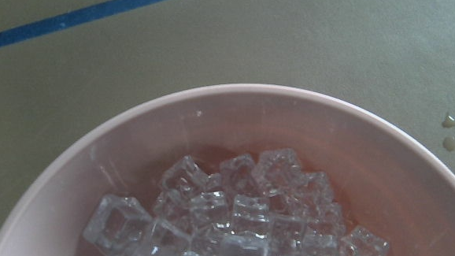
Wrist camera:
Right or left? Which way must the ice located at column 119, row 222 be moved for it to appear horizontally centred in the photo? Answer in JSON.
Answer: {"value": "right"}
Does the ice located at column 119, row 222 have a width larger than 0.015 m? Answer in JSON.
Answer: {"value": true}
